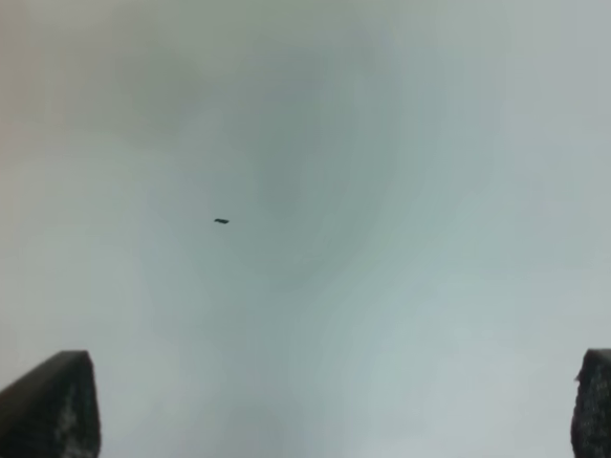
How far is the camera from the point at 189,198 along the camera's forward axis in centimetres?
37.0

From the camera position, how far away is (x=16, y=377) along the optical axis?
0.375 meters

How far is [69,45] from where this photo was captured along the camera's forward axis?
1.182 feet

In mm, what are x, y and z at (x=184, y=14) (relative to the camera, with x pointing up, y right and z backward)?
(121, -68, -362)

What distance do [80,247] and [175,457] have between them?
0.452ft

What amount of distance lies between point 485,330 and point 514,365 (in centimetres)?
2.8

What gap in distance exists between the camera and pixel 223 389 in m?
0.381

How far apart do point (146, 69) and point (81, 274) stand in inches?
4.88

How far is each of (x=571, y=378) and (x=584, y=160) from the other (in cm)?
13.3

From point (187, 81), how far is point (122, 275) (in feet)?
0.390

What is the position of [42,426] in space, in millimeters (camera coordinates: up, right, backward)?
(-30, -40, -97)

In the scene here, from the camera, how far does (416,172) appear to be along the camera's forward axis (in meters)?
0.375

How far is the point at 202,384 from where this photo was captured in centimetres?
38.0

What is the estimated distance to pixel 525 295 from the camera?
0.384 metres

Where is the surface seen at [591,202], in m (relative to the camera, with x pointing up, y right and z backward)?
(0.016, 0.172, -0.381)

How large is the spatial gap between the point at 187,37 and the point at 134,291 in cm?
15.0

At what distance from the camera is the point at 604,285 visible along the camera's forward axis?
385 mm

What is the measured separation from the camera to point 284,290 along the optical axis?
0.377m
